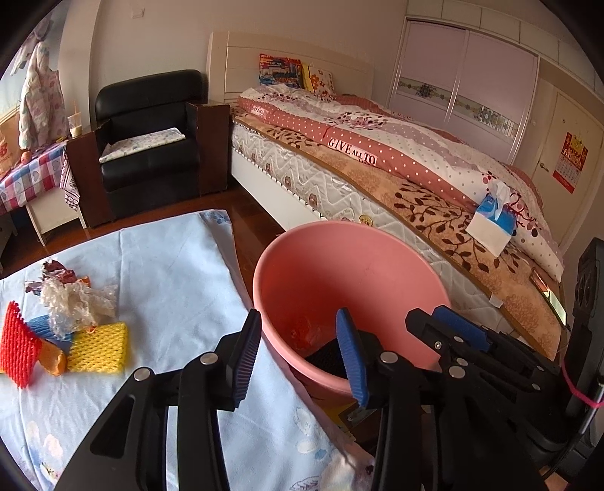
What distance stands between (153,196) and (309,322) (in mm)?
1137

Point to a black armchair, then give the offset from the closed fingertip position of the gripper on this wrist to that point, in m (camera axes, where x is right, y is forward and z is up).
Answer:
(147, 139), offset (-0.846, 0.834, 0.682)

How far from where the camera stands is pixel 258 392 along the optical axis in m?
0.171

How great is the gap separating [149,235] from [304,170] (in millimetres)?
582

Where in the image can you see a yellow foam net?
(98, 347)

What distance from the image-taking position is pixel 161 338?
190mm

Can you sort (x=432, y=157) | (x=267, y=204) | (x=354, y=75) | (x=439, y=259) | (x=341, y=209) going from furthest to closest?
(x=354, y=75), (x=267, y=204), (x=341, y=209), (x=432, y=157), (x=439, y=259)

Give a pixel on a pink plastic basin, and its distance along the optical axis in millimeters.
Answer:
[362,272], 352 millimeters

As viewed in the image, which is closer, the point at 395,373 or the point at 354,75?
the point at 395,373

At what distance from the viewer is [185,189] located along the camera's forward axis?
1163mm

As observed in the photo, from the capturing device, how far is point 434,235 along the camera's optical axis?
43.7cm

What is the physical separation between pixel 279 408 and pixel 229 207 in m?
1.211

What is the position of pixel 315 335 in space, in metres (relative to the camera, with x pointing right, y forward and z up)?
(0.025, 0.381, -0.135)

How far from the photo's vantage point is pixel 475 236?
15.66 inches

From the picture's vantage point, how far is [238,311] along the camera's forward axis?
0.731 feet

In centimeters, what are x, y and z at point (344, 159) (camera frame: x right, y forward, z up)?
(12.6, 62.6, 28.0)

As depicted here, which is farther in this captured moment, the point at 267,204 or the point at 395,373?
the point at 267,204

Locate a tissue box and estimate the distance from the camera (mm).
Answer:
(493, 223), 348 mm

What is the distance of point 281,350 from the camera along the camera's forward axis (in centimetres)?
17.4

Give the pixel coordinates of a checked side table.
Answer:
[26,181]

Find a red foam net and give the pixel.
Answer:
[16,355]

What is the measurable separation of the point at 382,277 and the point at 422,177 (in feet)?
1.099

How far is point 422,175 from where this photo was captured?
50.0cm
